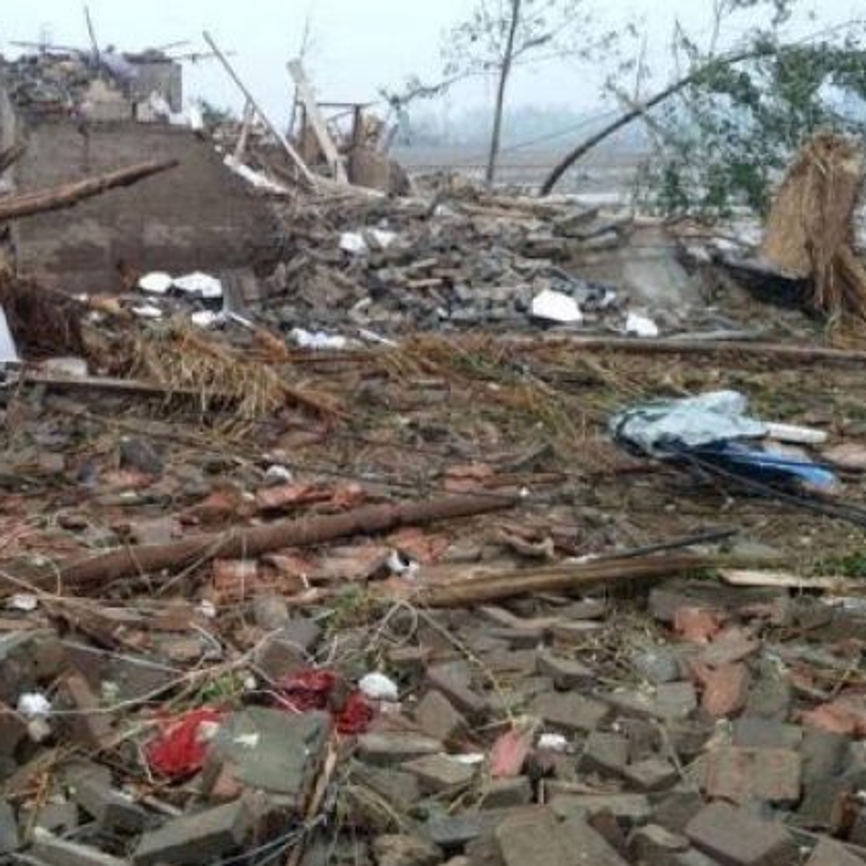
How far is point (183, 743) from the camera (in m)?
4.215
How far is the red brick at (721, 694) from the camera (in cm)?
475.4
